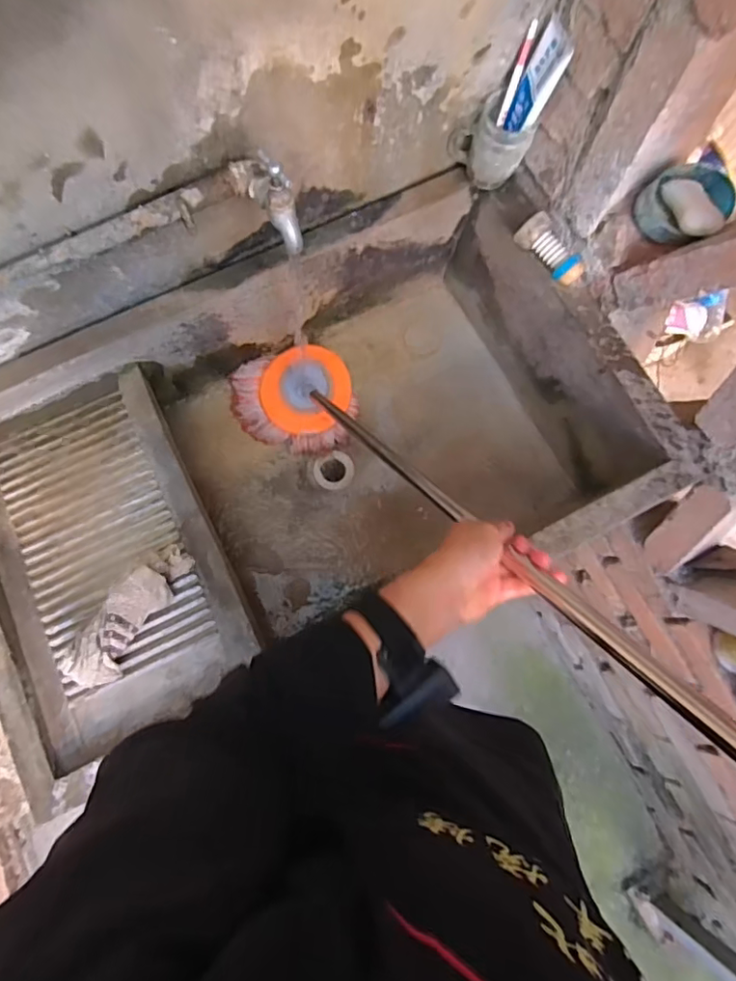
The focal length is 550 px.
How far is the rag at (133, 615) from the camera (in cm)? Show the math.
Edges: (177, 543), (77, 688)
Actual size ≈ 20.2 cm
Apparent size = √((177 - 77)² + (688 - 543)²) = 176 px
Depth = focal length · actual size / apparent size = 550 · 20.2 / 176 = 63.1 cm
